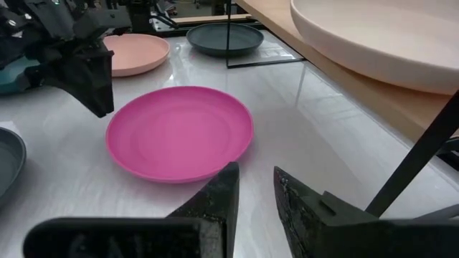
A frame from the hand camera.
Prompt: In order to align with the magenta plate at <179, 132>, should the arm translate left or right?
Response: From what I can see, left.

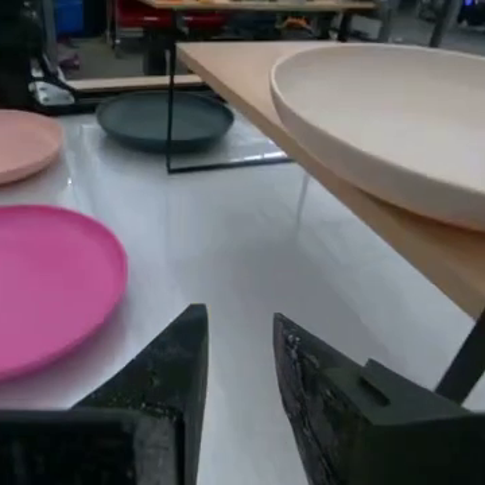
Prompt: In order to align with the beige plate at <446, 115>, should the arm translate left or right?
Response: From what I can see, right.

